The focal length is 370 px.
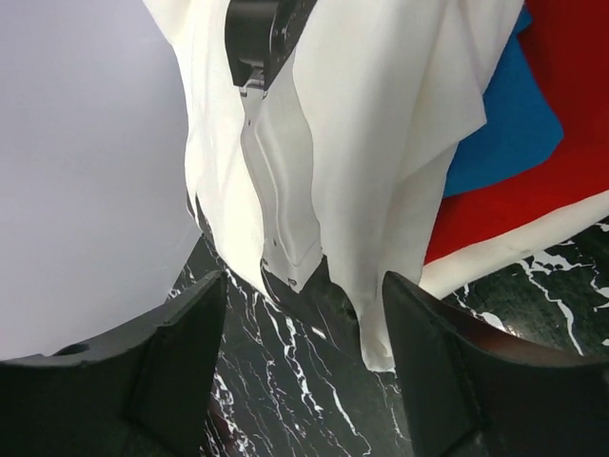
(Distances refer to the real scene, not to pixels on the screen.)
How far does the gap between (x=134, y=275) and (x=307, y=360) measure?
0.942 ft

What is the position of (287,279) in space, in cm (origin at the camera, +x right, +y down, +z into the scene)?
(-0.9, 2.1, 16.8)

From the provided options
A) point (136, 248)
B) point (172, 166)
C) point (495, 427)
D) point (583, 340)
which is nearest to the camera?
point (495, 427)

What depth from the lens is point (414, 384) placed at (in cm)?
10.6

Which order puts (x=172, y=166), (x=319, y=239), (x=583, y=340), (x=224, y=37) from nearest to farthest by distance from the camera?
1. (x=319, y=239)
2. (x=224, y=37)
3. (x=583, y=340)
4. (x=172, y=166)

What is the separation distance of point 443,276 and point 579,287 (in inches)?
3.22

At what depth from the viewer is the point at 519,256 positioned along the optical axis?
0.201 meters

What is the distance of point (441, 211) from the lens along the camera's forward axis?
7.21 inches

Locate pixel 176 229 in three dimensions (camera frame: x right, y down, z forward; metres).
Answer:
(-0.174, -0.004, 0.491)

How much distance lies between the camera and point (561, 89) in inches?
6.03

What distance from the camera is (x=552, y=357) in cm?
6.6

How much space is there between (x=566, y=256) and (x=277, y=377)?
0.346 metres

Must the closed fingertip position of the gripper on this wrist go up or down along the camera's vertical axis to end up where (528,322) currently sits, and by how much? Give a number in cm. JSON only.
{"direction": "down", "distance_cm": 4.0}

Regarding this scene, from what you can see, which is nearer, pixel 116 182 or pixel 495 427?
pixel 495 427

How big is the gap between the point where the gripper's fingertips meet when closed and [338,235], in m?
0.024

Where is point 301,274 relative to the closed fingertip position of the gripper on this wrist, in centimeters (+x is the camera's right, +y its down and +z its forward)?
(-0.1, -0.1, 1.1)

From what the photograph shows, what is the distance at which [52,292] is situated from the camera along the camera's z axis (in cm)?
45.1

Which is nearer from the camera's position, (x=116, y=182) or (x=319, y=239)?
(x=319, y=239)

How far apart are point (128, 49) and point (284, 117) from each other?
0.169 meters

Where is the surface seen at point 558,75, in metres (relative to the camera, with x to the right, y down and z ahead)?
(0.104, -0.065, 0.153)

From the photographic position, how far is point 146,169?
367 mm

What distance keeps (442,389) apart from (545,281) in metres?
0.190

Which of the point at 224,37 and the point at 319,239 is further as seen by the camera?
the point at 224,37

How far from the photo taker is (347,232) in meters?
0.140

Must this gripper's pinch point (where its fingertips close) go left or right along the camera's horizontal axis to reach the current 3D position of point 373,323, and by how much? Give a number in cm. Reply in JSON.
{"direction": "right", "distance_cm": 2.9}

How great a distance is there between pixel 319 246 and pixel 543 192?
107 mm

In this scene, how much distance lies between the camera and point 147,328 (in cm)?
8.8
